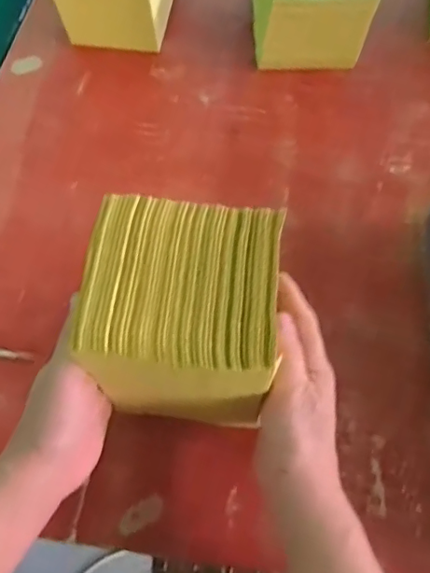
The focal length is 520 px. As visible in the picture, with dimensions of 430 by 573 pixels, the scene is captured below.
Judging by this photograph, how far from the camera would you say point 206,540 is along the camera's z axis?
42.4 cm

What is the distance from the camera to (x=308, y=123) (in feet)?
2.01

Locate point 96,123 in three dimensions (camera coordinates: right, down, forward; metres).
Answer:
(-0.141, -0.194, 0.612)

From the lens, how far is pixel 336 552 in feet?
1.08

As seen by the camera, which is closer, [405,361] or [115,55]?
[405,361]

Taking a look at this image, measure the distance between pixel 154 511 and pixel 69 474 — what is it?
4.09 inches

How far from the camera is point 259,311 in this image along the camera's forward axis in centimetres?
33.6

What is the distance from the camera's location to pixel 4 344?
49.3 cm

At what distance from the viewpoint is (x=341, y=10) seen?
1.849ft

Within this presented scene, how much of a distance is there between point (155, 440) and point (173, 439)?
16 mm

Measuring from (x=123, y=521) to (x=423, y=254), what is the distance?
1.212 ft

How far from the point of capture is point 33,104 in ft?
2.07

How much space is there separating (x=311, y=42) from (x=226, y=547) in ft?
1.75

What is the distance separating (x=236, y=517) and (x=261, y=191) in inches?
12.56

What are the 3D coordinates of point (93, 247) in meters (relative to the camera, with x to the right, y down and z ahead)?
(-0.083, -0.027, 0.355)

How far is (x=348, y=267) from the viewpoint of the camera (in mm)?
525

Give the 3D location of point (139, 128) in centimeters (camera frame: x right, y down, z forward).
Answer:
(-8.9, -18.7, 60.6)

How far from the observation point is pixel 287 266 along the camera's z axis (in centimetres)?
52.4

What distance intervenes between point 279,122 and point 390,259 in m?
0.21

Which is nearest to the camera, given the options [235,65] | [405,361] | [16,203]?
[405,361]

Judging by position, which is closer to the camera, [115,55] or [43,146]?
[43,146]

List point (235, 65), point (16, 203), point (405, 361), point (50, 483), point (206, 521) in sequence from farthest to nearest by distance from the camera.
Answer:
1. point (235, 65)
2. point (16, 203)
3. point (405, 361)
4. point (206, 521)
5. point (50, 483)

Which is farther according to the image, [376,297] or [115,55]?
[115,55]
